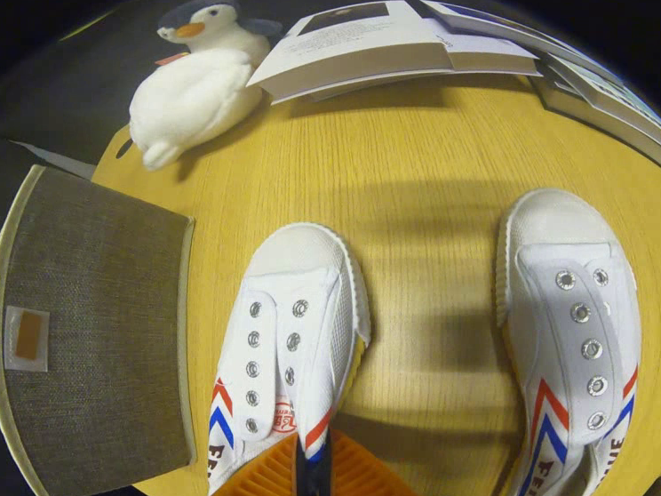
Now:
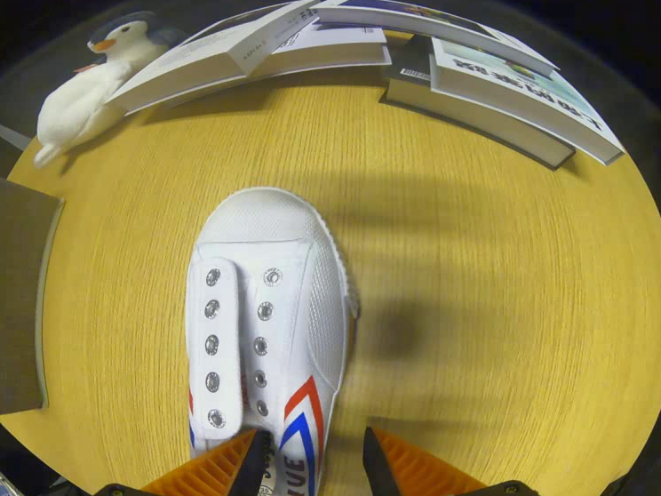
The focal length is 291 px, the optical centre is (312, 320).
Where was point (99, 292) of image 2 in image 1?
hidden
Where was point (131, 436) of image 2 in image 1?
hidden
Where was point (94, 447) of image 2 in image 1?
out of view
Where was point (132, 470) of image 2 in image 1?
out of view
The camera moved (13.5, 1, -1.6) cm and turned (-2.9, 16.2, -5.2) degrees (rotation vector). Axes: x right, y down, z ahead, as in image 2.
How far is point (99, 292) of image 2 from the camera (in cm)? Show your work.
In image 1: hidden, so can't triangulate
Estimated depth ≈ 21.1 cm
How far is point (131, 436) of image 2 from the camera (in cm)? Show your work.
In image 1: hidden, so can't triangulate
Estimated depth ≈ 20.4 cm
